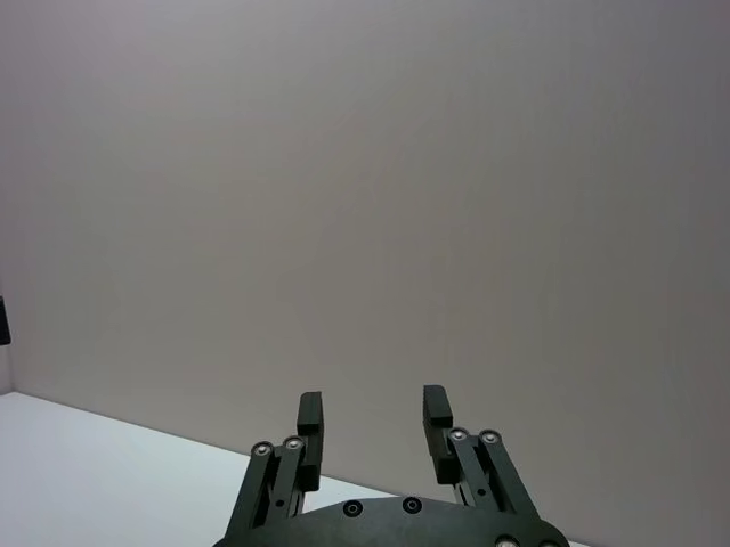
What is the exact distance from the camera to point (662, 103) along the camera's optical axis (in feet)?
1.075

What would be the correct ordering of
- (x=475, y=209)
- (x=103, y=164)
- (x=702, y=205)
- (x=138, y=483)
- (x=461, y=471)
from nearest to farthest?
(x=461, y=471) → (x=702, y=205) → (x=475, y=209) → (x=138, y=483) → (x=103, y=164)

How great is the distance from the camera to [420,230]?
1.384 feet

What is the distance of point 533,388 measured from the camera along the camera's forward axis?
39.2 cm

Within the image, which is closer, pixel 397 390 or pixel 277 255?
pixel 397 390

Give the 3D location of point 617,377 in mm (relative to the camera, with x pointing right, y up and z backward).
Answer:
(207, -84, -361)

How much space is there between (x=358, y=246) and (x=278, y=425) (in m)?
0.233

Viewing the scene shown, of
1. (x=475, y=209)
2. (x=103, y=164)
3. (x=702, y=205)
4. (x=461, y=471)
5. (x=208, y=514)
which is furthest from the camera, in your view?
(x=103, y=164)

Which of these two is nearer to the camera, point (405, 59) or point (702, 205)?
point (702, 205)

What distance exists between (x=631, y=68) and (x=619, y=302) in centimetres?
17.8

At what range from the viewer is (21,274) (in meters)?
0.704

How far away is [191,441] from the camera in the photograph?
0.575m

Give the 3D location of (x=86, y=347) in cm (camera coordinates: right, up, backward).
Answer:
(-40.4, -10.7, -65.3)

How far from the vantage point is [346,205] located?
452 millimetres

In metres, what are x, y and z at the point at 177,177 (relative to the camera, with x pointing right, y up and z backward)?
(-0.221, 0.116, -0.535)

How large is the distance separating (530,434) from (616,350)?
0.105 metres

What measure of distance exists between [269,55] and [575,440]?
470mm

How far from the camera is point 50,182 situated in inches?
25.09

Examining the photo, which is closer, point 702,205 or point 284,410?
point 702,205

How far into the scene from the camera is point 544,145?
36.6 cm

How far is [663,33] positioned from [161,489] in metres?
0.612

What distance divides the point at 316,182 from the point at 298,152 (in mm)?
39

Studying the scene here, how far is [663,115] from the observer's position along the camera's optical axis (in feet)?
1.076
